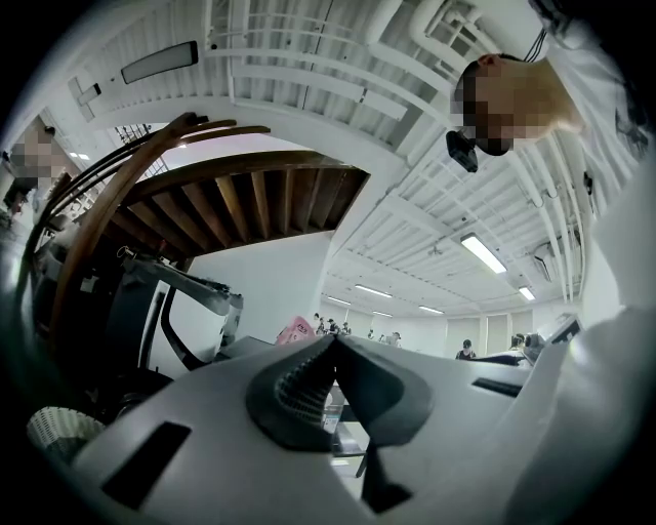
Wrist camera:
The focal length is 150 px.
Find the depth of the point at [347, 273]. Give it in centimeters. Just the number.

414.7

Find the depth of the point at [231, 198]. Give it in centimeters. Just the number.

118.1

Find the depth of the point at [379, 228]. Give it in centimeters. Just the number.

222.6

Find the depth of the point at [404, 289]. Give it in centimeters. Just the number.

414.1

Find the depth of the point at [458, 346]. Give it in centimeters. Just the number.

414.9

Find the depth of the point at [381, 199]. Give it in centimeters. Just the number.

146.7

